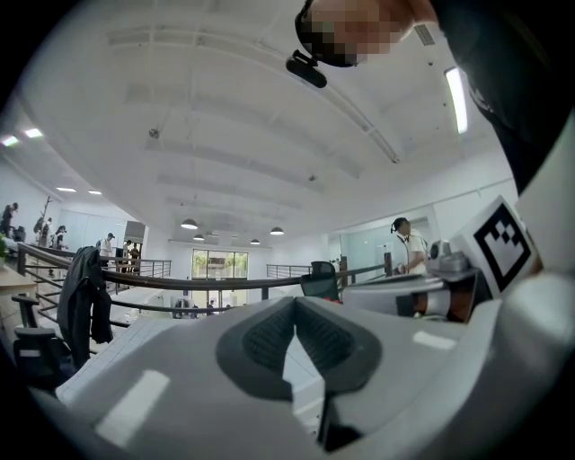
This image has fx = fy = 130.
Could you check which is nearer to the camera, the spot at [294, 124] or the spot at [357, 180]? It's the spot at [294, 124].
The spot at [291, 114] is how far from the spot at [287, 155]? Looks like 1.09 m.
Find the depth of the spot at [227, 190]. 3.91 m from the camera.
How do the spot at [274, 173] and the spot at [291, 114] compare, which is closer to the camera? It's the spot at [291, 114].
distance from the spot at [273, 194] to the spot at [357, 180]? approx 2.72 m
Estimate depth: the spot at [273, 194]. The depth is 4.59 m.
